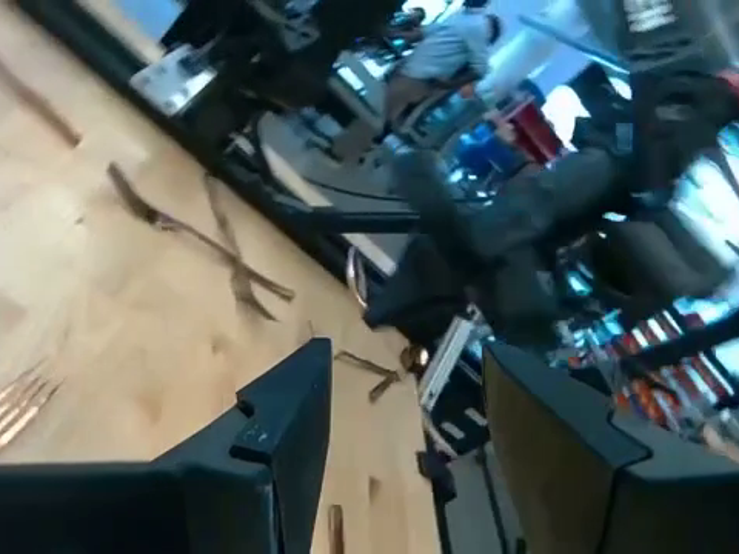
> how much left or right till im lined up with the fork at (0, 417)
(Unit: cm) Answer in a sentence.
The lateral offset of the fork at (0, 417) from the gripper fingertips is 18.2 centimetres left.
> Vertically, in the gripper's view, how far is the fork at (0, 417) from the jaws' center line? (Unit: cm) Answer in a sentence.
In tool coordinates, the vertical delta from the gripper's pointing axis to the fork at (0, 417) is 8.5 centimetres down.
> i need the depth for the fork at (0, 417)
(Unit: cm) Answer in a sentence.
As far as I can tell, the fork at (0, 417) is 23.4 centimetres from the camera.
